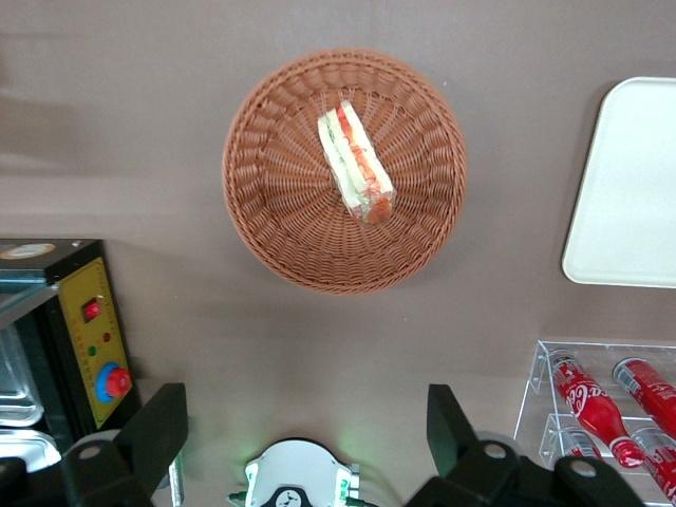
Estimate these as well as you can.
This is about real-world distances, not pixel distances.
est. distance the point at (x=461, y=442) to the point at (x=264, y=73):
0.50 metres
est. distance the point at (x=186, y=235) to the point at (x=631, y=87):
0.60 metres
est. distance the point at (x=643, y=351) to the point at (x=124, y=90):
0.82 metres
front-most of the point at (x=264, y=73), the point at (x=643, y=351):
The point at (x=264, y=73)
